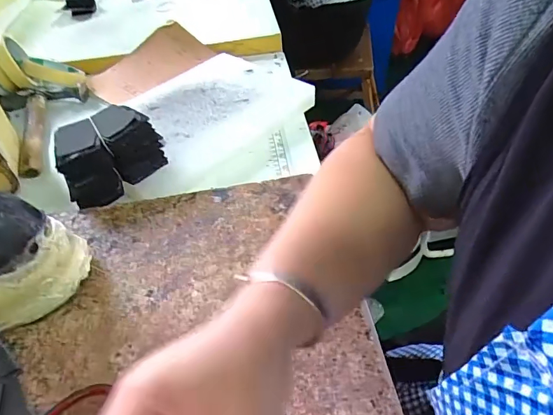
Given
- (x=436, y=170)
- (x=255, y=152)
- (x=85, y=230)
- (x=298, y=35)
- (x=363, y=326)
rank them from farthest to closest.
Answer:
(x=298, y=35), (x=255, y=152), (x=85, y=230), (x=363, y=326), (x=436, y=170)

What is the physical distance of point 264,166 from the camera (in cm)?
55.4

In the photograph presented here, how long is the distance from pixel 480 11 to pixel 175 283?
0.31m

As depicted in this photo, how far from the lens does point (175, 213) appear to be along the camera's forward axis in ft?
1.49

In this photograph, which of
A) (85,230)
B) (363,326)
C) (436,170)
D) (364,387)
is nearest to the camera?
(436,170)

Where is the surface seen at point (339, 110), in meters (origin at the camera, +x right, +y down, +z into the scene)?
(0.266, -0.411, 1.838)

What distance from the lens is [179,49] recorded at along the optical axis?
28.48 inches

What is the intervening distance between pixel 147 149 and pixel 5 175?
0.18 meters

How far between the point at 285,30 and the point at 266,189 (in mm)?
848

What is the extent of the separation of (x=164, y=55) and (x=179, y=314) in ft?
1.67

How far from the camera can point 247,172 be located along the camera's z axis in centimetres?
54.9

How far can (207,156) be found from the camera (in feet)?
1.77

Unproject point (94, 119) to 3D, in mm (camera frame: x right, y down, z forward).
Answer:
(-200, -96, 478)

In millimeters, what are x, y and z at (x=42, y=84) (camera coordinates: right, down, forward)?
(-354, -186, 658)

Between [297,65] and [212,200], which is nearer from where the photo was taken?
[212,200]

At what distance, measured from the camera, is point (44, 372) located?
1.101 ft

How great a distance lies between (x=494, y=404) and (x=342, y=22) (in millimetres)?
1231

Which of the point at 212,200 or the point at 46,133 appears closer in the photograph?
the point at 212,200

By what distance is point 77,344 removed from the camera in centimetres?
35.2

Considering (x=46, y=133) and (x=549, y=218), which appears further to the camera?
(x=46, y=133)

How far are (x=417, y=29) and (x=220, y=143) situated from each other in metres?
1.58

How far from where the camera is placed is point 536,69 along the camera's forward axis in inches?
6.95

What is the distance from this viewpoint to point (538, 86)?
17.7 centimetres
